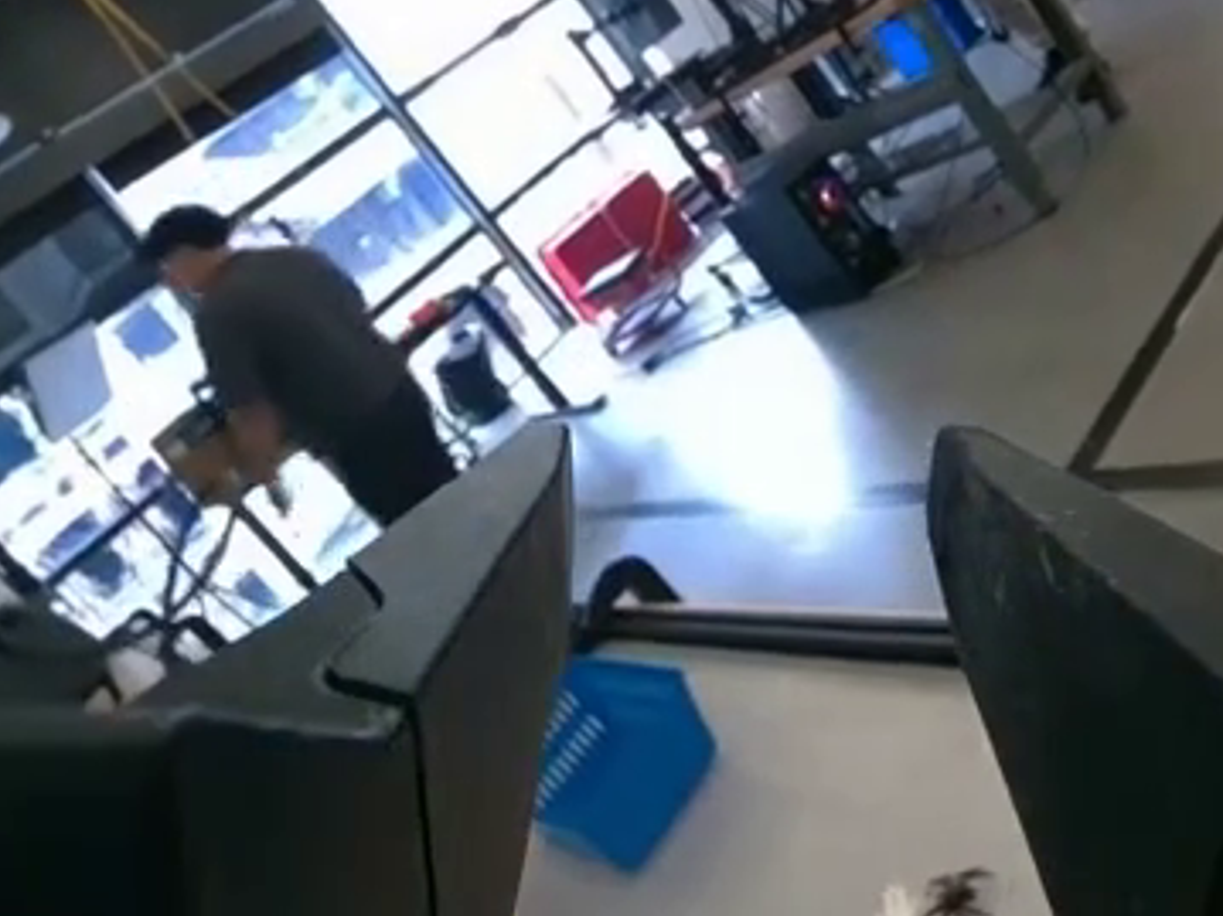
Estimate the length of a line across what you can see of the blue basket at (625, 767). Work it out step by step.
True span ≈ 11.1 cm
Opposite edges: (593, 852), (654, 668)
Span in pixels = √((654 - 593)² + (852 - 668)²) = 194 px
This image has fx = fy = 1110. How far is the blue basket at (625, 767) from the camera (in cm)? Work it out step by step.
Distance = focal length · true span / span in pixels = 1110 · 11.1 / 194 = 63.5 cm
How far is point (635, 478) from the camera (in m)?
3.576
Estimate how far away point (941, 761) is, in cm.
53.7
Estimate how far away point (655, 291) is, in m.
4.752
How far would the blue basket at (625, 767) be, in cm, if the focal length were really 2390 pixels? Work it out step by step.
Distance = focal length · true span / span in pixels = 2390 · 11.1 / 194 = 136.7 cm
